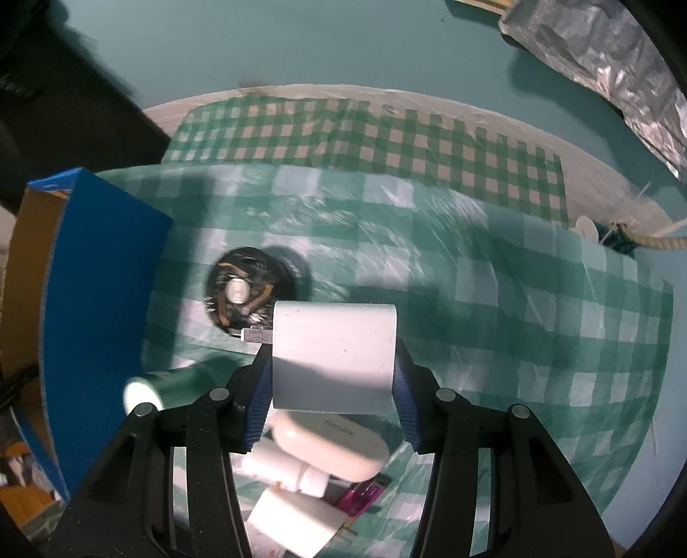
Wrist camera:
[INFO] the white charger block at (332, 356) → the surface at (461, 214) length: 138 millimeters
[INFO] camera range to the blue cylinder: Not found
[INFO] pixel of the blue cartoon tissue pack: Not in frame
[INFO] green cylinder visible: Yes
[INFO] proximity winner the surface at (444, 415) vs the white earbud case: The surface at (444, 415)
